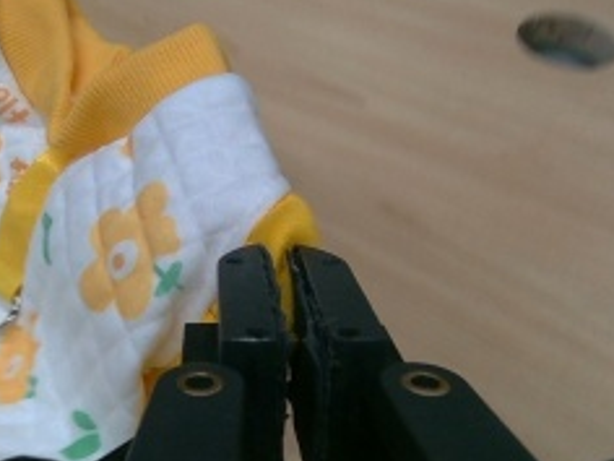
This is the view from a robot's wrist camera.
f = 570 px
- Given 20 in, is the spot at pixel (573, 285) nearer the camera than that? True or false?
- true
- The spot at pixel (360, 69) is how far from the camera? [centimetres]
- I'd say 28.6 cm.
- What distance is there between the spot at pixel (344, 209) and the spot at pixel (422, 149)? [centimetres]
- Looks like 5.0 cm.
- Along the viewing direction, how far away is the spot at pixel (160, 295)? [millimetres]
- The spot at pixel (160, 295) sits about 117 mm away.
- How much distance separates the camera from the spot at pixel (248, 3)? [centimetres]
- It's about 31.8 cm away.
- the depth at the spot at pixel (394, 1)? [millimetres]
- Looks like 327 mm.
